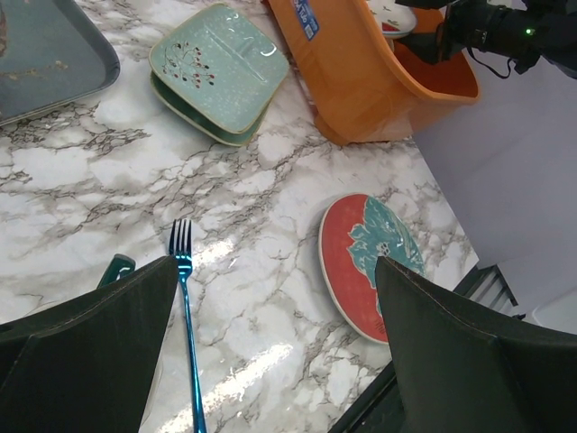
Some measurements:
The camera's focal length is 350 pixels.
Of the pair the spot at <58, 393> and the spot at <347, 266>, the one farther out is the spot at <347, 266>.
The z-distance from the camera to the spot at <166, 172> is 38.1 cm.
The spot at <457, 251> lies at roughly 68.8 cm from the camera.
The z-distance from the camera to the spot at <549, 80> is 59.6 cm.
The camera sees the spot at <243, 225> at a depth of 41.6 cm.
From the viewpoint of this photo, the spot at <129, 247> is 33.0 cm away.
